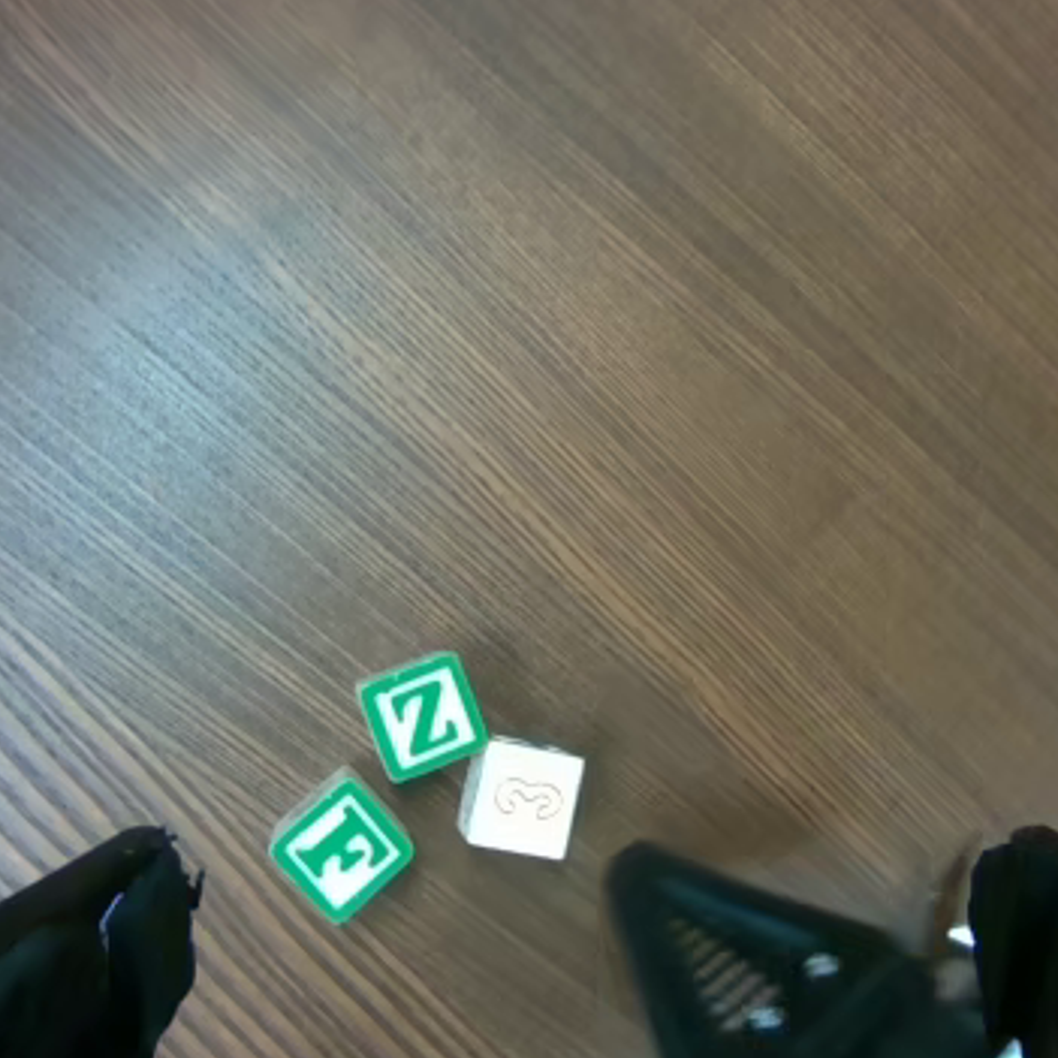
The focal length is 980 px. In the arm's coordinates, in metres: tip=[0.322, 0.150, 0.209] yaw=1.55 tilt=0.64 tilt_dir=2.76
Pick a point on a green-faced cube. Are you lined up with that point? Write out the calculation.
Green-faced cube: pixel (420, 700)
Spot straight below the gripper: (421, 737)
Gap right in the image ≈ 0.000 m
Gap up in the image ≈ 0.010 m
Image right, in the arm's axes = (cos(yaw), sin(yaw)) = (cos(1.55), sin(1.55)) = (0.021, 1.000)
Image up, in the arm's axes = (-sin(yaw), cos(yaw)) = (-1.000, 0.021)
Move = gap right · image right + gap up · image up = 0.000 · (0.021, 1.000) + 0.010 · (-1.000, 0.021) = (-0.010, 0.000) m
Goal = tip + move = (0.322, 0.150) + (-0.010, 0.000) = (0.312, 0.150) m
Length of the move = √((-0.010)² + 0.000²) = 0.010 m
Lined up (within 0.02 m)? 0.010 < 0.02, so yes
